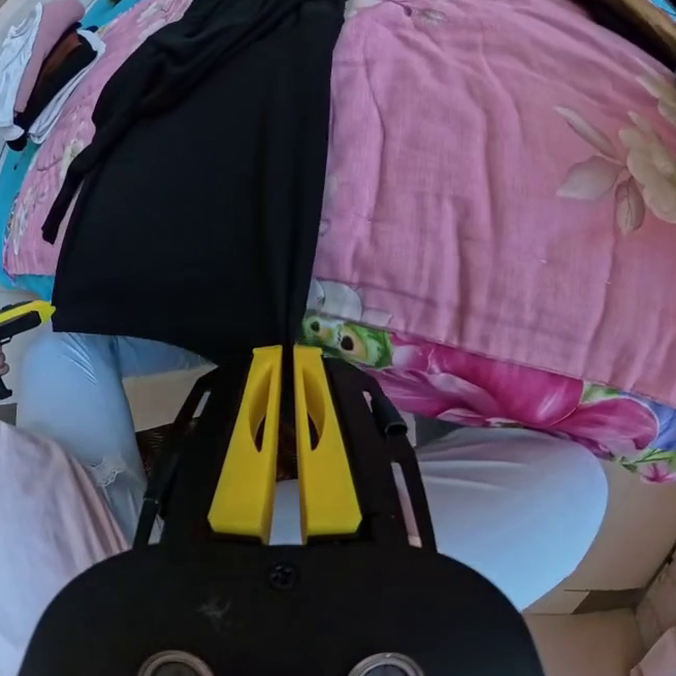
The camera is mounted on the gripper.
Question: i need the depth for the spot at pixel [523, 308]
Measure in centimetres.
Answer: About 13.7 cm from the camera.

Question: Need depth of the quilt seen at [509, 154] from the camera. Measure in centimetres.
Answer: The camera is 12.9 cm from the quilt seen at [509, 154].

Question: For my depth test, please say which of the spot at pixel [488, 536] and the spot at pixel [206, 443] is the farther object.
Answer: the spot at pixel [488, 536]

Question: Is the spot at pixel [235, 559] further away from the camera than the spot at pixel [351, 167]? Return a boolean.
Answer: False

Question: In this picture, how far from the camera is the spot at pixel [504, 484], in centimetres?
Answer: About 15.2 cm from the camera.

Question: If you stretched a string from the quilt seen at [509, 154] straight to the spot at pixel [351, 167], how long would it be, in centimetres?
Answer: That's roughly 9.3 cm.

